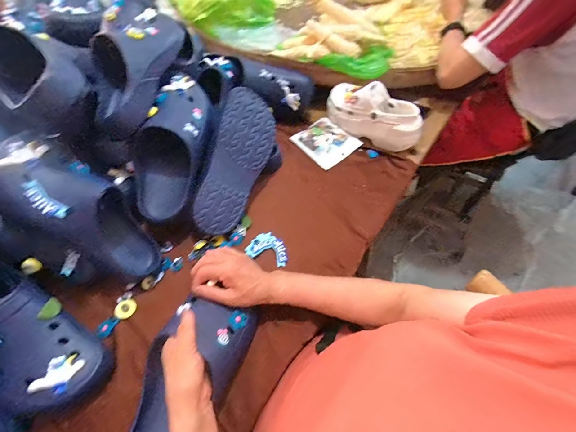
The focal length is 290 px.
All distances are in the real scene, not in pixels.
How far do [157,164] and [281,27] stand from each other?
2.832ft

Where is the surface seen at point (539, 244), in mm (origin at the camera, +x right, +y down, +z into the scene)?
(1205, 135, 1353)

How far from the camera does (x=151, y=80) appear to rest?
1.721 feet

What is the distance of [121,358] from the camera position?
44.8 cm

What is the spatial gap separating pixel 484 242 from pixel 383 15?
0.988 m

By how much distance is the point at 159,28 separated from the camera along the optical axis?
0.539 meters

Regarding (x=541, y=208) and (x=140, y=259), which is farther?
(x=541, y=208)

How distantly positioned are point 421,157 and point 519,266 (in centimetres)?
89.1

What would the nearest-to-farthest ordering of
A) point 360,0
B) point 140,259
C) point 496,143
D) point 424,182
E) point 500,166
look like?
point 140,259
point 496,143
point 500,166
point 360,0
point 424,182

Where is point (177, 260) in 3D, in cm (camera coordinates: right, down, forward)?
(-20.3, 8.2, 53.2)

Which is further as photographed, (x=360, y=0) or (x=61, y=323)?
(x=360, y=0)

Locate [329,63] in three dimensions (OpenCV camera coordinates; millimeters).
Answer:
(103, -374, 698)

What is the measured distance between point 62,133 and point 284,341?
0.510 meters

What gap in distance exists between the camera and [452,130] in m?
0.855

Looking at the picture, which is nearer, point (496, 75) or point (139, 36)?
point (139, 36)

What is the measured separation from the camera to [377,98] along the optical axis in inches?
25.72

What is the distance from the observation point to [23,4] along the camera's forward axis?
755 millimetres

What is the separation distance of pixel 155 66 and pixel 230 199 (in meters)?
0.281

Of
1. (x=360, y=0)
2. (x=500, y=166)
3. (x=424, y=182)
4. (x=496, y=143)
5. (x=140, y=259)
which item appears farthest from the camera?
(x=424, y=182)

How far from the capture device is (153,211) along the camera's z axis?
20.84 inches

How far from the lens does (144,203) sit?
20.73 inches

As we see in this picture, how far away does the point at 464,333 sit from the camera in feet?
0.836

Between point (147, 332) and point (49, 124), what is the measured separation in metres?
0.380
